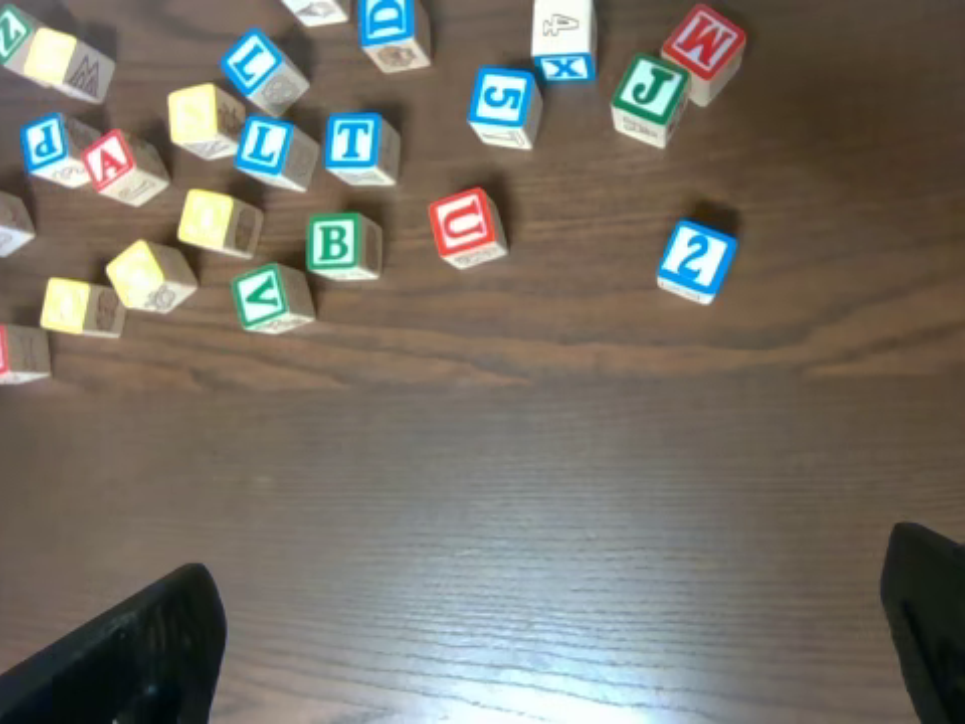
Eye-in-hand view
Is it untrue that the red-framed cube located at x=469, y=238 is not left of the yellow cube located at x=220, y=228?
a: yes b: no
b
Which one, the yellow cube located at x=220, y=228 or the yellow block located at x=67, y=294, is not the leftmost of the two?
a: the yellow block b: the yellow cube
b
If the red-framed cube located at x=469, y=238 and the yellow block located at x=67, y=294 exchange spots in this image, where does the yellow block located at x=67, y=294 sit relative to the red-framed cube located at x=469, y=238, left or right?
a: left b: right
b
